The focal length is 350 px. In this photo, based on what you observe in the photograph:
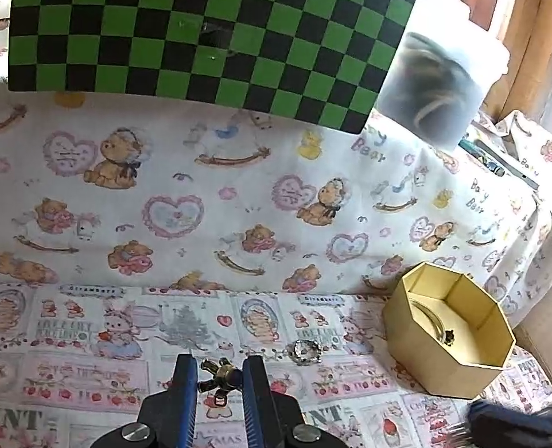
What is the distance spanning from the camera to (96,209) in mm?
179

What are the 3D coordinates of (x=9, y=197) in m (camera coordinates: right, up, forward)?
(-0.143, 0.020, 0.153)

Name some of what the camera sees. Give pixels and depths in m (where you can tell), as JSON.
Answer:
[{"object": "gold octagonal box", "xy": [474, 363]}, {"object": "clear tub", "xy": [435, 85]}, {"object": "thin bangle", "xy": [426, 312]}, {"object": "raised bear-print backdrop", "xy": [101, 190], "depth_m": 0.174}, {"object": "small gold charm", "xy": [221, 378], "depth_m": 0.122}]

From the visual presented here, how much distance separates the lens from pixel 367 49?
0.489 ft

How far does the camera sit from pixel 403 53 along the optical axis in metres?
0.235

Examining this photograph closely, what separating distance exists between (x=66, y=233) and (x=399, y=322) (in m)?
0.245

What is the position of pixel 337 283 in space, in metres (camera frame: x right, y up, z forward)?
(0.051, -0.048, 0.286)

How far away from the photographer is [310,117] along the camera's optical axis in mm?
166

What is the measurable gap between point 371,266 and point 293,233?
3.50 inches

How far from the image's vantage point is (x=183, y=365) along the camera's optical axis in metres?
0.102

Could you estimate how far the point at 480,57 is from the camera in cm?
20.5

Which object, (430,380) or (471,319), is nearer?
(430,380)

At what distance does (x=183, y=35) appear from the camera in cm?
12.3

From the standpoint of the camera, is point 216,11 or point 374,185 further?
point 374,185

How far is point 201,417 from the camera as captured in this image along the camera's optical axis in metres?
0.164

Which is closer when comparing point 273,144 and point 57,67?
point 57,67

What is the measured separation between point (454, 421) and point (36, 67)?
332mm
